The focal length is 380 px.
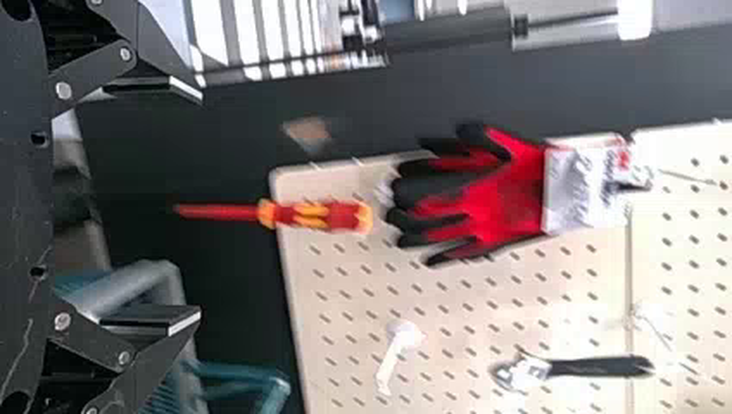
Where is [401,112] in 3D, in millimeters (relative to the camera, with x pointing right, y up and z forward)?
(46, 122, 490)

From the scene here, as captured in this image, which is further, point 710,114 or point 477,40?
point 477,40

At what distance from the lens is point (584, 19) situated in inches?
95.51

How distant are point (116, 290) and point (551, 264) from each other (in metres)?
0.460

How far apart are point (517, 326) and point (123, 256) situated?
53.6 cm

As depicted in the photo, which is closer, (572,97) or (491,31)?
(572,97)

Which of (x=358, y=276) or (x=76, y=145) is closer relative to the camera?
(x=358, y=276)

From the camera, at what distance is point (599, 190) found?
0.337 m

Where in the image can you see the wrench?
(574, 368)

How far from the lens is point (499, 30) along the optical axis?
2588 mm

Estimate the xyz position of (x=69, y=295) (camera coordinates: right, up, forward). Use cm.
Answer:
(-24.4, -7.4, 30.4)

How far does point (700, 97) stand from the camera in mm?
463

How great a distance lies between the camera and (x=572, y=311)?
0.448m

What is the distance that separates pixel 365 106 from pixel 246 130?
16.3 cm

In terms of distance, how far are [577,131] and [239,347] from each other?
53.8 cm

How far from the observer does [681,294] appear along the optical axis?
1.430ft

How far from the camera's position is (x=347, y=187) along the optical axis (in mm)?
448

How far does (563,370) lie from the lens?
361mm
